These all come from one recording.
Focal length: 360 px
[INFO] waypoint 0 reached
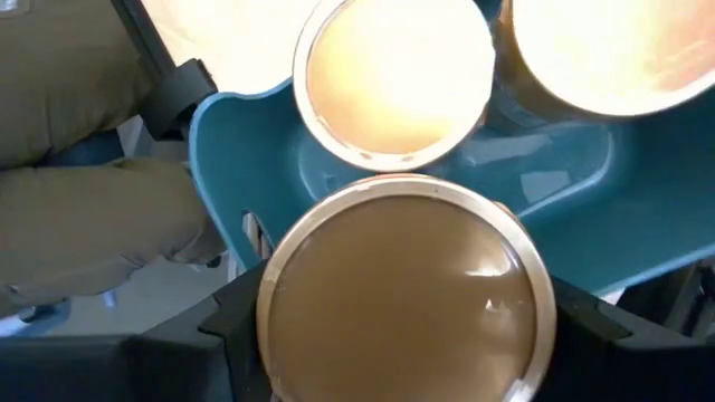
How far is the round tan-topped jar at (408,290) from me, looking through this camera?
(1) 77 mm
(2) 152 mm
1
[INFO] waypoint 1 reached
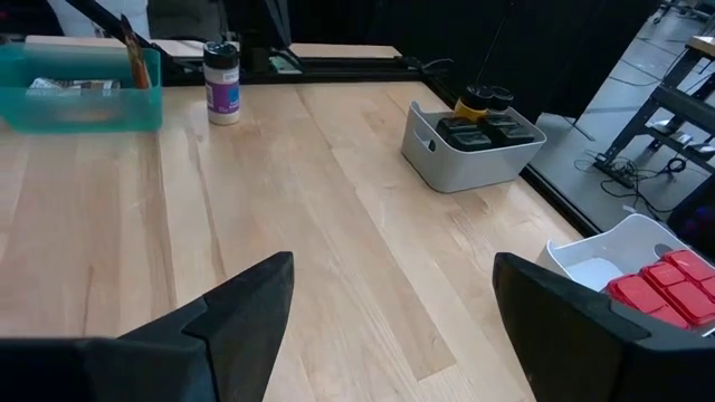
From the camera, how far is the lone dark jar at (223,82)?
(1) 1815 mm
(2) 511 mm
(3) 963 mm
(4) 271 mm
2
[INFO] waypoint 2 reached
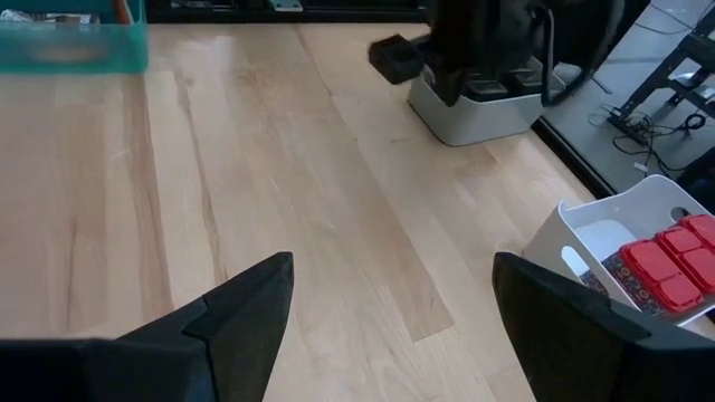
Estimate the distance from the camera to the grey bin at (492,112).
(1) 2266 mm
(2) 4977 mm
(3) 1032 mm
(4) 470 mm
4
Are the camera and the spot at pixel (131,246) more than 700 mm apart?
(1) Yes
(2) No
2
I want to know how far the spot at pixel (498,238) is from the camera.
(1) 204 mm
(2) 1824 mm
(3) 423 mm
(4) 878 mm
3
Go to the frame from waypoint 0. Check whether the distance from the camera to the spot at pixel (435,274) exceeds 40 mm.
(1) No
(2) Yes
2
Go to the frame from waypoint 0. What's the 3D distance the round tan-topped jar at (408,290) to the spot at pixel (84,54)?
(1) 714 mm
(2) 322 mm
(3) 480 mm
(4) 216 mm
1
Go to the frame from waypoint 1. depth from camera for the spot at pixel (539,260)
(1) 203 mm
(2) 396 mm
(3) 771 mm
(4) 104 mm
2
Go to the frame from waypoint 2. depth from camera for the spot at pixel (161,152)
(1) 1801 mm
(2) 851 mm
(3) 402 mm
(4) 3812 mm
3
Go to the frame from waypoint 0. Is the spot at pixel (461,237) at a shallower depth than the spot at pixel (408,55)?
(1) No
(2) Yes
2
